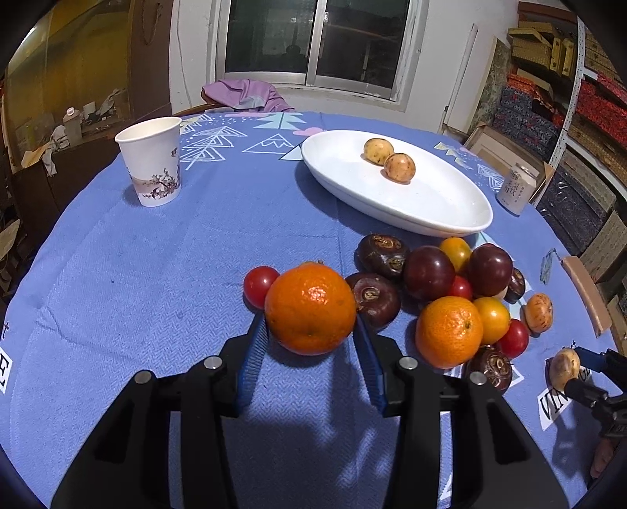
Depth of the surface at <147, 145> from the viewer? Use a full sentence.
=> Seen from the camera, the surface at <147, 145> lies at a depth of 16.5 centimetres.
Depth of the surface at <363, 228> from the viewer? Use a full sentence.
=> Seen from the camera, the surface at <363, 228> lies at a depth of 22.6 centimetres.
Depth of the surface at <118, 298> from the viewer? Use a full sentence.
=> Seen from the camera, the surface at <118, 298> lies at a depth of 13.5 centimetres.
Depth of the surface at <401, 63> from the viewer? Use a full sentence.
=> Seen from the camera, the surface at <401, 63> lies at a depth of 103.7 centimetres.
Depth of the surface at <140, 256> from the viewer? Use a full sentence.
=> Seen from the camera, the surface at <140, 256> lies at a depth of 16.6 centimetres.
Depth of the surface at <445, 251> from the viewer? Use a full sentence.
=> Seen from the camera, the surface at <445, 251> lies at a depth of 18.0 centimetres.
